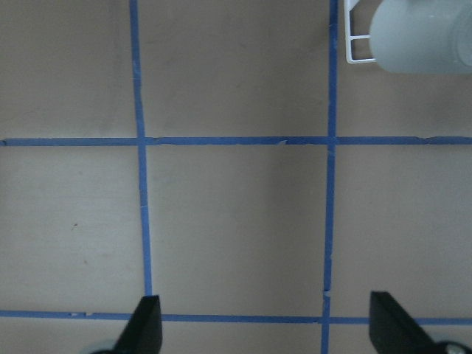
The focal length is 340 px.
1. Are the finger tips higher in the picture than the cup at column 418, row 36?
No.
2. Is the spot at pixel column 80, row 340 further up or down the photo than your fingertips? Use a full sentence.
The spot at pixel column 80, row 340 is further down in the photo.
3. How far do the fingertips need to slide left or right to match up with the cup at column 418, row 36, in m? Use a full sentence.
The lateral move that lines the hand up with the cup at column 418, row 36 is 0.134 meters right.
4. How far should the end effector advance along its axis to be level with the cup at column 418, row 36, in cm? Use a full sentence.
The forward offset of the cup at column 418, row 36 from the gripper's fingertips along the gripper's axis is 13.4 centimeters.
